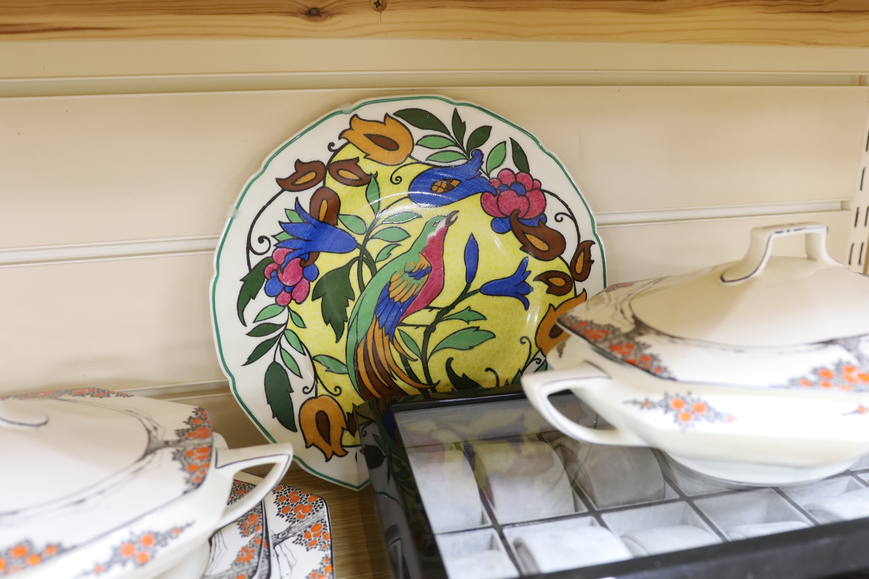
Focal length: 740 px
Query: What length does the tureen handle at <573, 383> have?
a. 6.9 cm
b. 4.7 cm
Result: a. 6.9 cm
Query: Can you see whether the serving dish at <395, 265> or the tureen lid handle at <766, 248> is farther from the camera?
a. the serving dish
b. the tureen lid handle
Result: a. the serving dish
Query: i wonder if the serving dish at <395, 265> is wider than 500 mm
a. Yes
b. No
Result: b. No
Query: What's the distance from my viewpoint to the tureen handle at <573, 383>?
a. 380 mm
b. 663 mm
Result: a. 380 mm
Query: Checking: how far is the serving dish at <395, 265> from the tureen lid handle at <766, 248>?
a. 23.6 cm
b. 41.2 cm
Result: a. 23.6 cm
